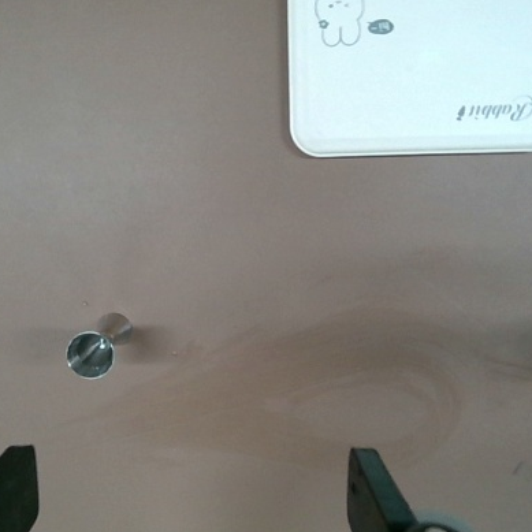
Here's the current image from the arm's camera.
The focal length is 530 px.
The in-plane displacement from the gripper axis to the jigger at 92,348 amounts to 0.12m left and 0.04m down.
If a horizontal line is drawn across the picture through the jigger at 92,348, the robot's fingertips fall below it.
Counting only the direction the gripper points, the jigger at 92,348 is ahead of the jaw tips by 0.36m.
